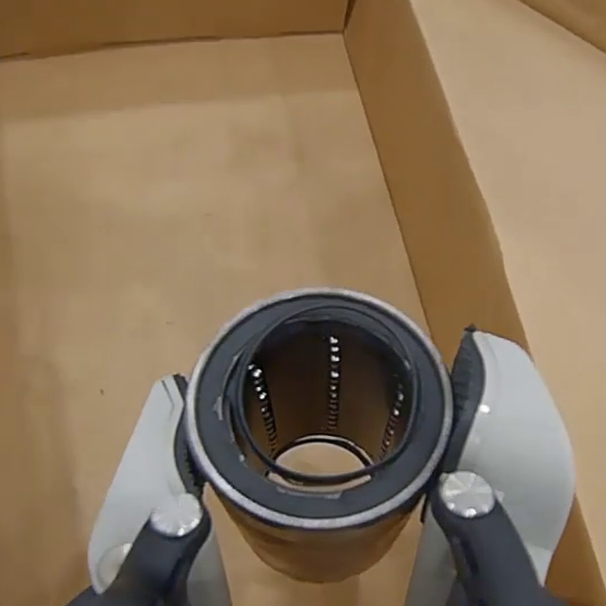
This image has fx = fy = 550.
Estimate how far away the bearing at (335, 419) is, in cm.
10.7
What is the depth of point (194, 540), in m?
0.085
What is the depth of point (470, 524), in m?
0.085
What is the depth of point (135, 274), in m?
0.251
